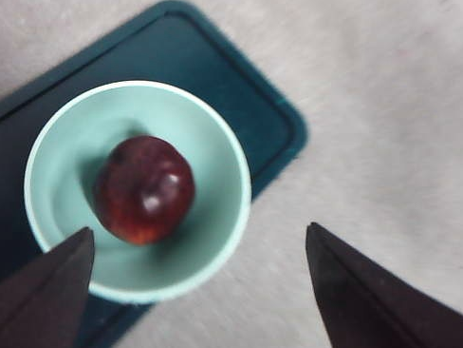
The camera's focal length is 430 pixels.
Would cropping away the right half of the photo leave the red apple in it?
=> yes
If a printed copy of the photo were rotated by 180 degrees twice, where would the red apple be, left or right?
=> left
